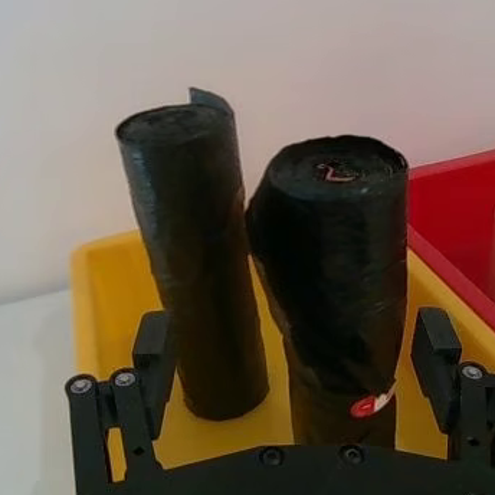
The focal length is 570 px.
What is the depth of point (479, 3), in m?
0.431
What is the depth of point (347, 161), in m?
0.191
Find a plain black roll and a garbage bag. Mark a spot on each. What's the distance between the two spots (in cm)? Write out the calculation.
Plain black roll: at (190, 259), depth ≈ 25.4 cm
Garbage bag: at (333, 288), depth ≈ 18.9 cm
Gap across the image ≈ 6.0 cm
Depth gap = 25.4 - 18.9 = 6.5 cm
Straight-line distance = √(gap across the image² + depth gap²) = √(6.0² + 6.5²) = 8.8 cm
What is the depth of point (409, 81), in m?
0.445
